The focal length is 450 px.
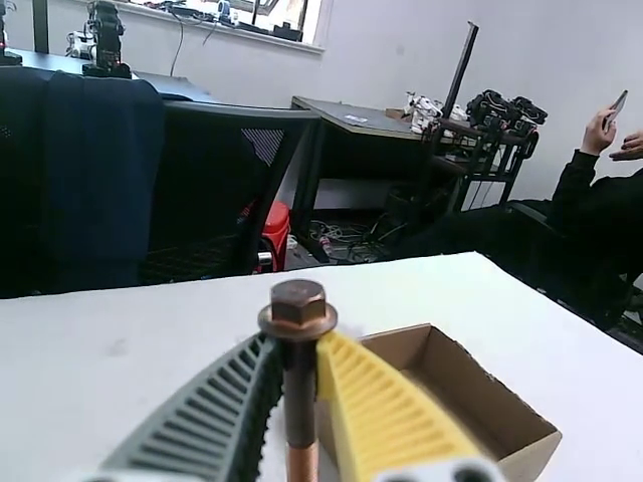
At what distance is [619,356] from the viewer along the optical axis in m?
0.57

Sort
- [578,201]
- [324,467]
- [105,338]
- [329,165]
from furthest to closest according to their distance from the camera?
[329,165]
[578,201]
[105,338]
[324,467]

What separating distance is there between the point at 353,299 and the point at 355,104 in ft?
8.44

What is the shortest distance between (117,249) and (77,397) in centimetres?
21.4

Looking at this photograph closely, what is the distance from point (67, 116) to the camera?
47.4cm

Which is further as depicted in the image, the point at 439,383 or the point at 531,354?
the point at 531,354

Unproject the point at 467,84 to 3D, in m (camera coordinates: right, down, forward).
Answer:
(0.993, -1.078, 3.103)

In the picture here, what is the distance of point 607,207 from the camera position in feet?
5.19

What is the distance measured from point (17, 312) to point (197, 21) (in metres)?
2.27

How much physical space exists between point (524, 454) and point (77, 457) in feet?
1.01

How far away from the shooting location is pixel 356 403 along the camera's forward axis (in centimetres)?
9.0

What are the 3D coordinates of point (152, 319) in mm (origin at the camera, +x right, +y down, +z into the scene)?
(-173, 78, 462)

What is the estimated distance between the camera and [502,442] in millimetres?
397

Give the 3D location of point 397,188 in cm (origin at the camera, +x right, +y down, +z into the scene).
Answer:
(51.2, -37.1, 308.1)

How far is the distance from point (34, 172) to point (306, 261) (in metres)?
2.07

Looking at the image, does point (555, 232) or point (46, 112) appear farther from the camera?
point (555, 232)

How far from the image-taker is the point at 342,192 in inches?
120.02

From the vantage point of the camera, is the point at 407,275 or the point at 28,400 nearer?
the point at 28,400

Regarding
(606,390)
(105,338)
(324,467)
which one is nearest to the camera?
(324,467)

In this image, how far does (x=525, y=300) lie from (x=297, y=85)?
2319mm

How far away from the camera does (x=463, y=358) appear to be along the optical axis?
0.43 metres

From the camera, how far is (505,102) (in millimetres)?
2035

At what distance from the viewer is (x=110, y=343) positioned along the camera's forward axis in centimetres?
42.0
